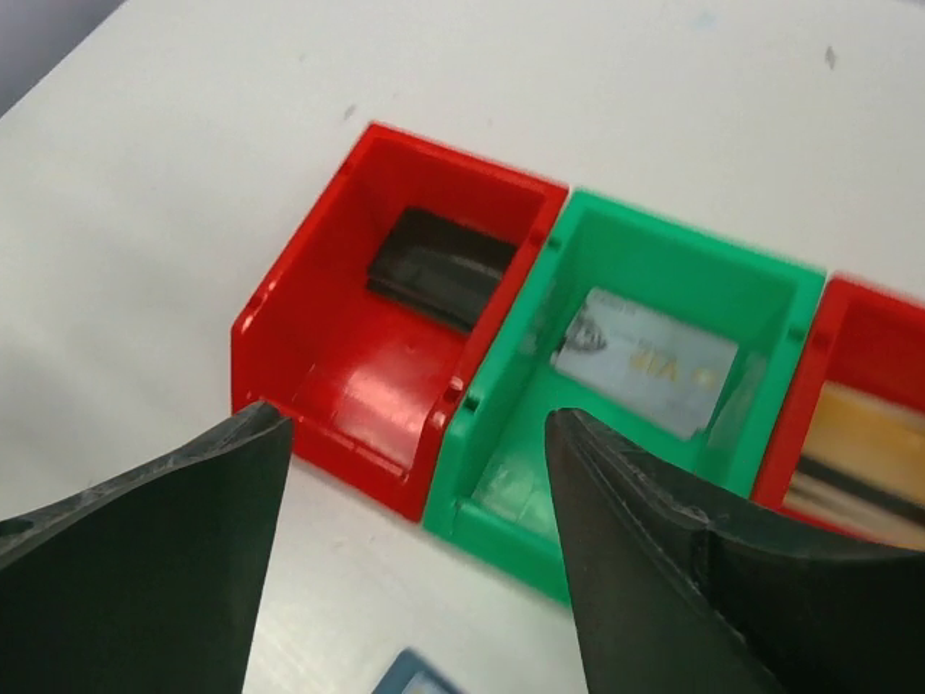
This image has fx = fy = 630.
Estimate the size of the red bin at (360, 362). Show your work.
Actual size ≈ 17.9 cm
Edge pixels: (309, 460), (450, 150)
Size in pixels = √((450 - 309)² + (460 - 150)²) = 341 px
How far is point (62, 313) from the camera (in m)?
0.428
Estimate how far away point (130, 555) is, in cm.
7.1
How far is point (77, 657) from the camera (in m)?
0.062
